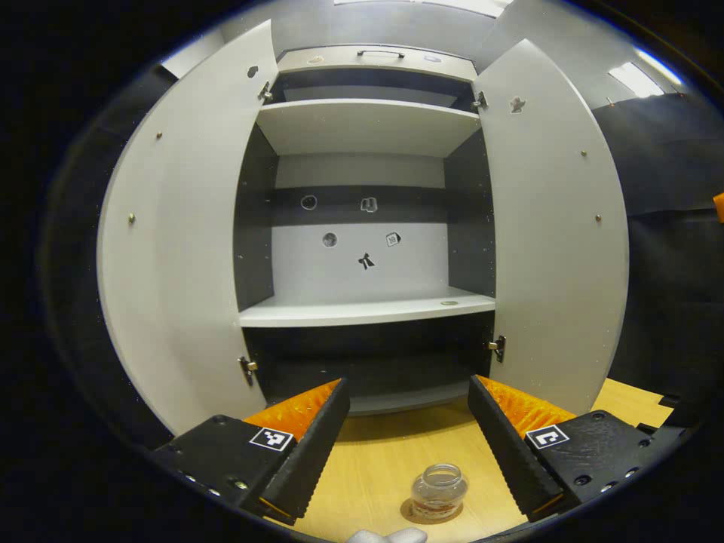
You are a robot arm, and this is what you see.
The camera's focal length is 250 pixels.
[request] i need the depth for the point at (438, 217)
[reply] 632 millimetres.
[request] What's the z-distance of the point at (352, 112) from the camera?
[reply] 393 millimetres.
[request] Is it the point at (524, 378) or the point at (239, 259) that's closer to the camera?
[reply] The point at (524, 378).
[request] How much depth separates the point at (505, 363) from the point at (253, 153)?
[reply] 64 millimetres.
